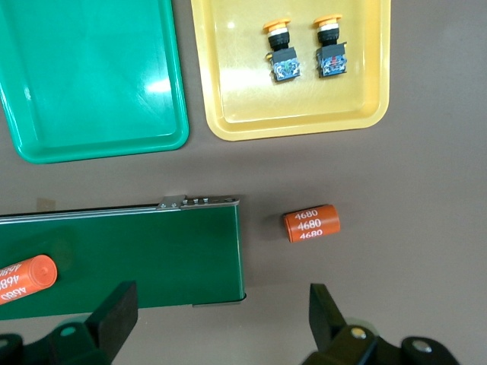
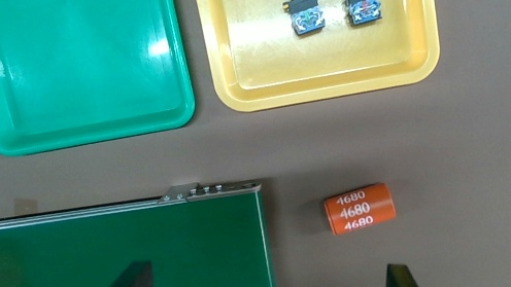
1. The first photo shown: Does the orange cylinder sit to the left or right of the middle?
left
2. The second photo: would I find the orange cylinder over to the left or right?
right
